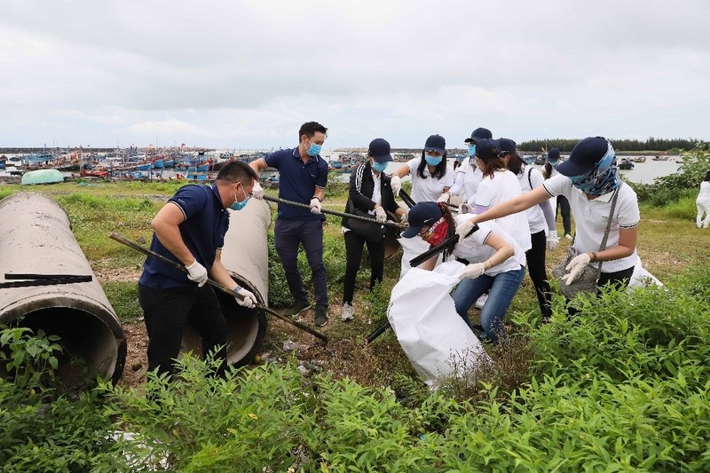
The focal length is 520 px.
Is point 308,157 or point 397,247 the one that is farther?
point 397,247

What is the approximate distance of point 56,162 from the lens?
201ft

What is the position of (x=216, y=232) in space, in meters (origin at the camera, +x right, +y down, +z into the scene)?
(-0.86, -0.03, 3.24)

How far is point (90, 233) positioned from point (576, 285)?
7.73 m

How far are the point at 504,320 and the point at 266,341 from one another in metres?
2.01

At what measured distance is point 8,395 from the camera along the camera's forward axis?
2.56 metres

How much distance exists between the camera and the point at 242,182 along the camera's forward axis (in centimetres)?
319

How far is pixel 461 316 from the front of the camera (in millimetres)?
3693

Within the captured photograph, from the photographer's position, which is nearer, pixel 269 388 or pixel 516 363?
pixel 269 388

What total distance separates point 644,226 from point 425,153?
285 inches

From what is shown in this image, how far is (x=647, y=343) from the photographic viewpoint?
2541mm

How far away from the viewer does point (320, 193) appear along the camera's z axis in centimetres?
505

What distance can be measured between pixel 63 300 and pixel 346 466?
2.03 metres

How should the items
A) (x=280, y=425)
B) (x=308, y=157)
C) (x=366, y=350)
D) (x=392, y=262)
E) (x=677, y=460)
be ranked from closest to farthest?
(x=677, y=460)
(x=280, y=425)
(x=366, y=350)
(x=308, y=157)
(x=392, y=262)

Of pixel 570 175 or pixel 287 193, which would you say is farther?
pixel 287 193

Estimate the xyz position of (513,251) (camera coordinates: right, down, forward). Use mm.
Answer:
(1047, 100, 3457)

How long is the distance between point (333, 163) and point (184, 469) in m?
61.2

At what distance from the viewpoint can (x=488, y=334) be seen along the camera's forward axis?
3.57 m

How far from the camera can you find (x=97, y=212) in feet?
34.1

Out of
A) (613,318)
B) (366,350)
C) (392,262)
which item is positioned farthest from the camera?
(392,262)

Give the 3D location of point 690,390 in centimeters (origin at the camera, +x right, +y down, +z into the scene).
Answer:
(137, 63, 214)

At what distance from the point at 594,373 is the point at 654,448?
0.62 m

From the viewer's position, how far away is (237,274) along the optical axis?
3.82 m
